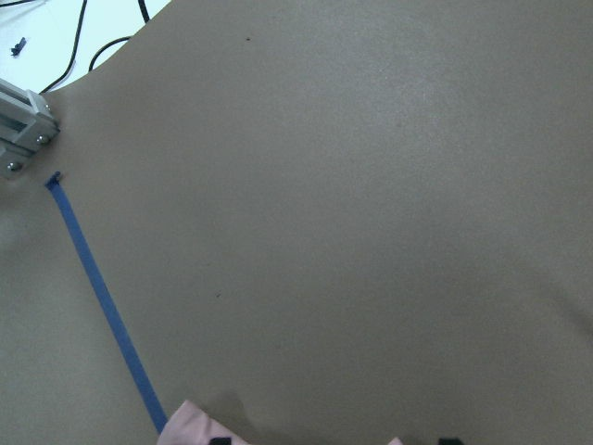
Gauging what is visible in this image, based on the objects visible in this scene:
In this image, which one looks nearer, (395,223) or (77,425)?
(395,223)

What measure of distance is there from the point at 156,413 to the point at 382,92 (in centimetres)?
24.5

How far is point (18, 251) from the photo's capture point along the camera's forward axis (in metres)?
0.334

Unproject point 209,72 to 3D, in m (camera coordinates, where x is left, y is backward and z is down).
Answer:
(0.063, -0.308, -0.107)

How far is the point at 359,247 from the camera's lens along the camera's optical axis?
0.815 feet

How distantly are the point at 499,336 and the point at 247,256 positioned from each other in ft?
0.487

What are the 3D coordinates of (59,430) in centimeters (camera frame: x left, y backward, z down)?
(16.2, -29.0, 14.2)

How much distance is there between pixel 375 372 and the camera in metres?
0.230

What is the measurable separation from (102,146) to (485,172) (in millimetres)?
270

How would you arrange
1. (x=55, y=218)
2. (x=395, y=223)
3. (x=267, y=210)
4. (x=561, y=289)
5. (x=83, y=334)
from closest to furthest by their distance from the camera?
1. (x=561, y=289)
2. (x=395, y=223)
3. (x=267, y=210)
4. (x=83, y=334)
5. (x=55, y=218)

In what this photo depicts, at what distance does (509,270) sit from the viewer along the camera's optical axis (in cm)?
22.0

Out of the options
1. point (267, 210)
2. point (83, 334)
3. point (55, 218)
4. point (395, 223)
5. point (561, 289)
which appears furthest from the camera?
point (55, 218)

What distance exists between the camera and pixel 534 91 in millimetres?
234

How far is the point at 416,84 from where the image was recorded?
256 millimetres

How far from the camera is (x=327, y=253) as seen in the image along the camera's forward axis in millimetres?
254

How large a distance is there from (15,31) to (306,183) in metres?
0.526

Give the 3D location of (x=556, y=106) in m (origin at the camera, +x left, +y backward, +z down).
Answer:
(-0.138, -0.228, -0.061)

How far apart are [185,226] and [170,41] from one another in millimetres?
147

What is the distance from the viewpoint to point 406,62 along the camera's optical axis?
0.261 meters

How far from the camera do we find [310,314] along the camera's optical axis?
0.250 metres

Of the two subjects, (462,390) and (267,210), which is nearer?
(462,390)

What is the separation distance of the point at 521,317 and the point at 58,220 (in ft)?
1.046
